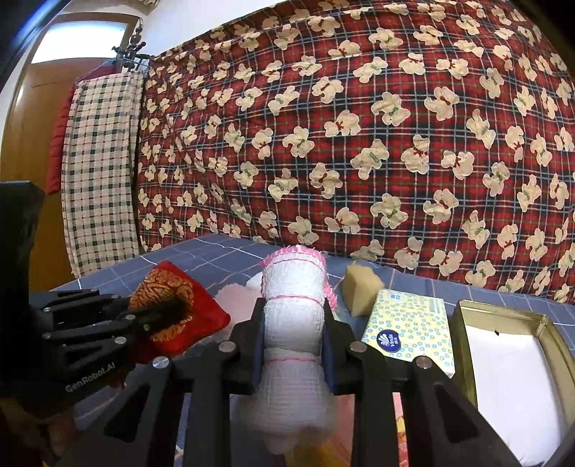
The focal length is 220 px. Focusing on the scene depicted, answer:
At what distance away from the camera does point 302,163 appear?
17.86 inches

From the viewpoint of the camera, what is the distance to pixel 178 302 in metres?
0.144

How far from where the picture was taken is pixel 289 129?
1.461 ft

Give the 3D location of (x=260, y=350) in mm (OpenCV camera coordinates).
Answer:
(-13, 43, 85)

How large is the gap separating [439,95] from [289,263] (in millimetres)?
441

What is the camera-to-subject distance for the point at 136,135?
71.9 centimetres

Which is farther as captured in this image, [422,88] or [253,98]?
[253,98]

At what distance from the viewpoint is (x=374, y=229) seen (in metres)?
0.436

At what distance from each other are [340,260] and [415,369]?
423mm

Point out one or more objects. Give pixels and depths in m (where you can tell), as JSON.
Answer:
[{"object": "yellow tissue pack", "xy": [410, 330], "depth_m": 0.178}, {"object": "open gold tin", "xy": [467, 316]}, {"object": "yellow sponge", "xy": [359, 286], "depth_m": 0.277}]

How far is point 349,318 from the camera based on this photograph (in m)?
0.290

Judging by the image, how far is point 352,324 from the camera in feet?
0.904

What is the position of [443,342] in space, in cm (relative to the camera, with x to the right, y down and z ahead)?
(14.3, 8.8, 15.5)

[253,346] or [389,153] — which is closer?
[253,346]

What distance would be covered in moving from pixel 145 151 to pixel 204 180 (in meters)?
0.444

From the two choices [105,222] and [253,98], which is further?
[105,222]

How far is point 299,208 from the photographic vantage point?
0.497m

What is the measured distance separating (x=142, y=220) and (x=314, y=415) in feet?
3.360
